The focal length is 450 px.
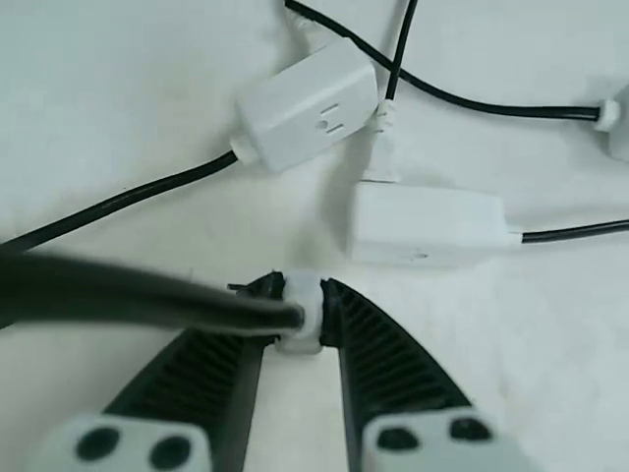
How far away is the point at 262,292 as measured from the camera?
0.124 metres

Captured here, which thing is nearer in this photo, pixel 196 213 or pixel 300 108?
pixel 300 108

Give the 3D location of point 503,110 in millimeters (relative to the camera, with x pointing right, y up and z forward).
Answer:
(73, 44, 168)

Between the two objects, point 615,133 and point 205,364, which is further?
point 615,133

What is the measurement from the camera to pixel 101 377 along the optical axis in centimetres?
16.2

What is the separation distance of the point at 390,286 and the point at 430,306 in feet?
0.050

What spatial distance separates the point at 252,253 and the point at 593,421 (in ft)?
0.419

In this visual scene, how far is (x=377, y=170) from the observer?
152mm

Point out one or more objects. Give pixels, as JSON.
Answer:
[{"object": "small white plug", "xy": [297, 325]}]

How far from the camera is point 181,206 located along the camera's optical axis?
174 mm

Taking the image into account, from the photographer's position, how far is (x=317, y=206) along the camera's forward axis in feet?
0.555

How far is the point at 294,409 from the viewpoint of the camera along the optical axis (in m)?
0.154

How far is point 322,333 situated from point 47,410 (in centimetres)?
11.2

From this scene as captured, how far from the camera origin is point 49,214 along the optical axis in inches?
7.02

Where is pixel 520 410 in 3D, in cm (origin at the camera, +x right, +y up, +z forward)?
(7.0, -5.9, 14.8)

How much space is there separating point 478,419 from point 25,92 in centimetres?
21.1

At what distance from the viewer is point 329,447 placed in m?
0.150

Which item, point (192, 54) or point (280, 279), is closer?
point (280, 279)
